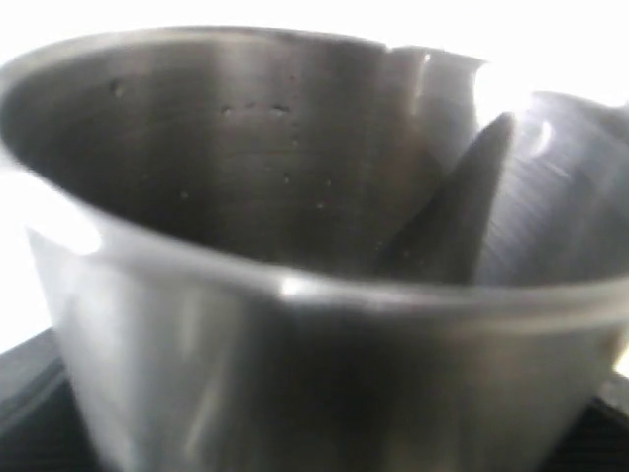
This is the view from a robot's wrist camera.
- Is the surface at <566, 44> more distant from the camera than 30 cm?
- Yes.
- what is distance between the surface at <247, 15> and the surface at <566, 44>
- That's roughly 30.5 cm.
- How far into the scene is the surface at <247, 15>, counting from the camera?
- Close to 50.3 cm.
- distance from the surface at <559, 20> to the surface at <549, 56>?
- Close to 3.7 cm.
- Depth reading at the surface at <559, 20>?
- It's about 42.9 cm away.
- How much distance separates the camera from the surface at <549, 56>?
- The depth is 42.3 cm.
